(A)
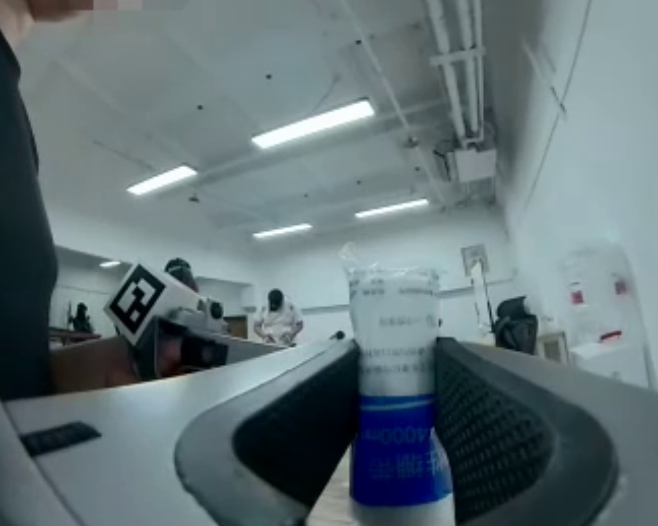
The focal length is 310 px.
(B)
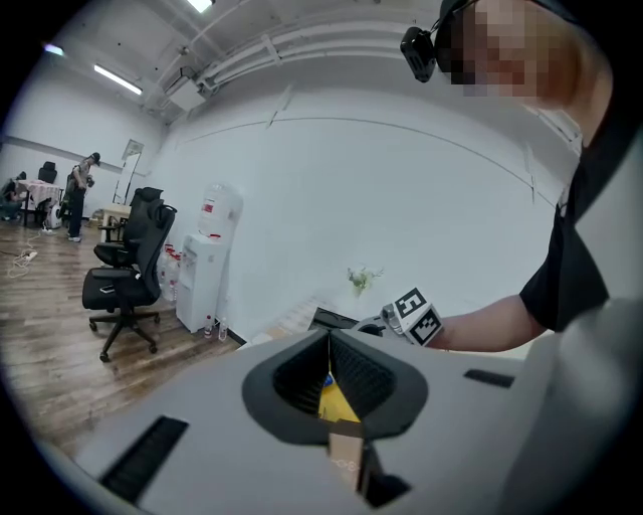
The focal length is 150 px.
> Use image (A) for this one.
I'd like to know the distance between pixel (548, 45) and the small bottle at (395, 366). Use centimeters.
approximately 202.0 centimetres
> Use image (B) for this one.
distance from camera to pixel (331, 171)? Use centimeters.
approximately 102.6 centimetres
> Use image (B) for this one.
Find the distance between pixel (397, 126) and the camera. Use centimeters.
approximately 89.7 centimetres
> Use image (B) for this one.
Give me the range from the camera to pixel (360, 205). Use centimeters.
approximately 96.4 centimetres
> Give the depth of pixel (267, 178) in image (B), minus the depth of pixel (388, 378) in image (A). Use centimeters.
107.0 centimetres
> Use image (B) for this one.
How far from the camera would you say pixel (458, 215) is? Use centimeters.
approximately 78.3 centimetres
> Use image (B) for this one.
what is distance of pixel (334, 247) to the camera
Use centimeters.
approximately 100.6 centimetres
